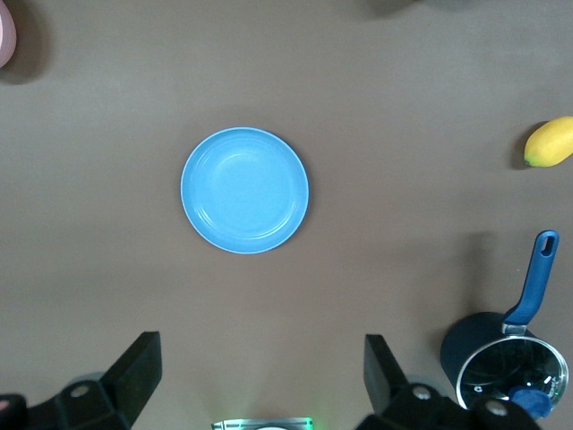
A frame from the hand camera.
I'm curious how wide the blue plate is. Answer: 0.201 metres
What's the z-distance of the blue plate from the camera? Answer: 0.552 metres
